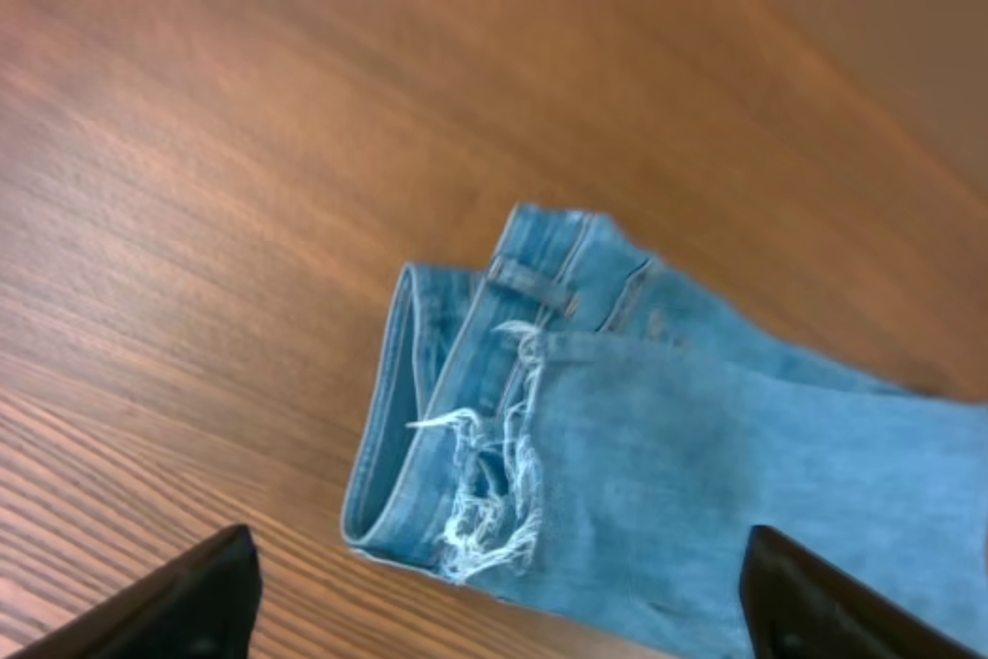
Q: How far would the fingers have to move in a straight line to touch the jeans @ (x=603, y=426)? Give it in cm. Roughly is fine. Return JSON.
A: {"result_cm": 24}
